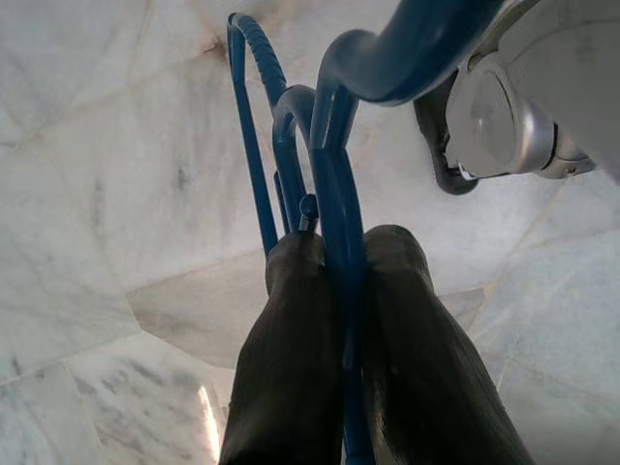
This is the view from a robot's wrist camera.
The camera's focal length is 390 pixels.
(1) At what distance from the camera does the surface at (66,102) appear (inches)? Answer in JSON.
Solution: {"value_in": 24.3}
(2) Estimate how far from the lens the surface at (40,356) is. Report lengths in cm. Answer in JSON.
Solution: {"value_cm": 77.2}
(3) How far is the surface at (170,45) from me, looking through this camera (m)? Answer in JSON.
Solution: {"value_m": 0.573}
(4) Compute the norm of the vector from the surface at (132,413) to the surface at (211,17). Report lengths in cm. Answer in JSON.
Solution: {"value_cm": 74.4}
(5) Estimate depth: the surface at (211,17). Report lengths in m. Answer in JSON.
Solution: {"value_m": 0.555}
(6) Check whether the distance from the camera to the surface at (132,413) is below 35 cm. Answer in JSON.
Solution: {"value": false}
